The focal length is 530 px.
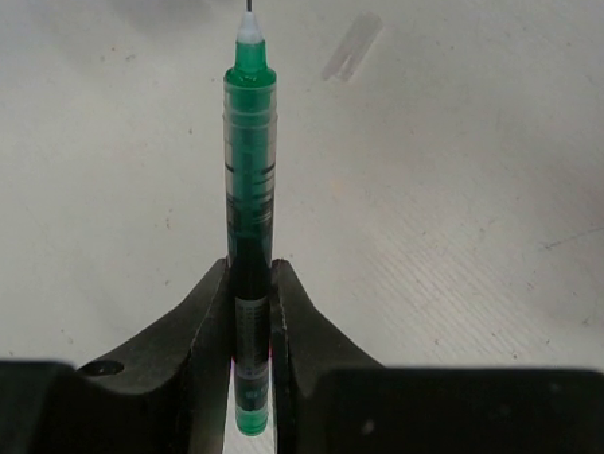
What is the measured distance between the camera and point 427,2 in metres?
0.307

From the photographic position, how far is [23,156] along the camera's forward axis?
32.3cm

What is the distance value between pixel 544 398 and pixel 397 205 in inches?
10.16

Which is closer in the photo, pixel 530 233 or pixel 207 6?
pixel 530 233

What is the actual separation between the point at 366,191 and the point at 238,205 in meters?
0.194

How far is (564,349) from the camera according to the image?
10.47 inches

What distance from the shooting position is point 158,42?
0.325m

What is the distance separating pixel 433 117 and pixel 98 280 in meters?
0.212

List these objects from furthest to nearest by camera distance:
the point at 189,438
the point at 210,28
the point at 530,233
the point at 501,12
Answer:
1. the point at 210,28
2. the point at 501,12
3. the point at 530,233
4. the point at 189,438

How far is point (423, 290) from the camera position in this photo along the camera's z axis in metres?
0.279

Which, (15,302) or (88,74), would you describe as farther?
(88,74)

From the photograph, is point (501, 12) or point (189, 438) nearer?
point (189, 438)

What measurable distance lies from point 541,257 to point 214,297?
8.48 inches

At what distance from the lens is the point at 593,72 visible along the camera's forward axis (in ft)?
0.945

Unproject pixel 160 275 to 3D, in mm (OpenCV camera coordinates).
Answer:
(-81, 28, 298)

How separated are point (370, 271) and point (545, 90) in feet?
0.449

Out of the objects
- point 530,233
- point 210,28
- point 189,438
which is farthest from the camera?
point 210,28

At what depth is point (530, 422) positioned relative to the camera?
0.033 meters

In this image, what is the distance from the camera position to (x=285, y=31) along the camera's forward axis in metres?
0.315

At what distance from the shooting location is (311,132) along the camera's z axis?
302mm

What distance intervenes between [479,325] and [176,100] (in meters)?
0.214

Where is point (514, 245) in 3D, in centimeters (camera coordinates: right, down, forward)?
(11.0, 1.0, 27.8)

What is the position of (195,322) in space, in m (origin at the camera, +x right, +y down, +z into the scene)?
(-0.020, 0.018, 0.097)
